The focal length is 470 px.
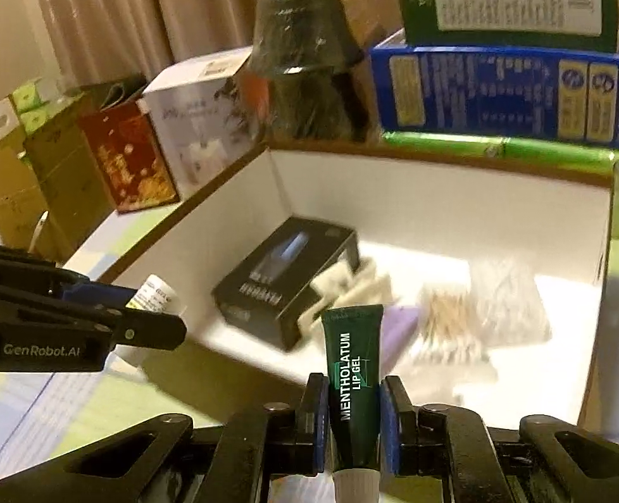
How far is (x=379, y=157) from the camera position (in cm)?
42.5

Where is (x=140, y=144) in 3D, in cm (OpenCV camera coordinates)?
(-23.1, -14.6, 60.6)

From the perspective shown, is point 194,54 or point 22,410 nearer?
point 22,410

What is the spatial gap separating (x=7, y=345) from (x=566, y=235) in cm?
39.4

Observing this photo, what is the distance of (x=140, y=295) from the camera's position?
245 mm

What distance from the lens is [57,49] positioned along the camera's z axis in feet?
5.507

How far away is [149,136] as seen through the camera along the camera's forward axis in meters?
0.600

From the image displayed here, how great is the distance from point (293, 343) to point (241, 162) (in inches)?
7.43

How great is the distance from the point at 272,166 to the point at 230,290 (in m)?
0.154

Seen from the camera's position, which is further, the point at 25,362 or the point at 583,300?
the point at 583,300

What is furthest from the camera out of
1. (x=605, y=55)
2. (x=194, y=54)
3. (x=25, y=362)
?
(x=194, y=54)

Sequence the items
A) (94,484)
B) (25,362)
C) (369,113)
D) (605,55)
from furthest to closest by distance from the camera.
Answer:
1. (369,113)
2. (605,55)
3. (25,362)
4. (94,484)

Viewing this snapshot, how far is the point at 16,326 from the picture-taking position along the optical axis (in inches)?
5.96

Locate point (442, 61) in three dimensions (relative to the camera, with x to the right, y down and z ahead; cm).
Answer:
(12.3, -18.3, 41.3)

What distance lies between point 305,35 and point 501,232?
266 millimetres

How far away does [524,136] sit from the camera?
1.375 ft

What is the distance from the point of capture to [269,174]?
0.506m

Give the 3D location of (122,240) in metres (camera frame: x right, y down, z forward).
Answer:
(-0.263, -0.017, 0.631)

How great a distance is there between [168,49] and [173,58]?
3.8 centimetres

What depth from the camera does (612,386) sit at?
0.296 metres

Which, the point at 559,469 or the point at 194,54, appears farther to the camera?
the point at 194,54

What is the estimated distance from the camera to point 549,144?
1.344 feet

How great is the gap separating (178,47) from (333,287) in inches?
57.32
